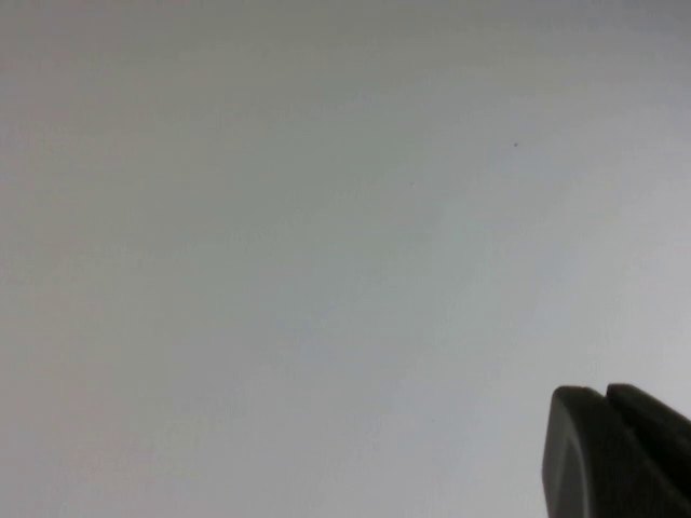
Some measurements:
From the lens, the point at [221, 227] is about 439 mm away.
From the lens, the point at [369, 246] is about 446 mm away.
The distance from the camera to the point at [622, 84] is 471 mm.
A straight line from the point at [360, 360] to the point at [369, 246] would be 78 mm long.
Along the camera's viewing axis, the point at [148, 340] is 431 mm out.
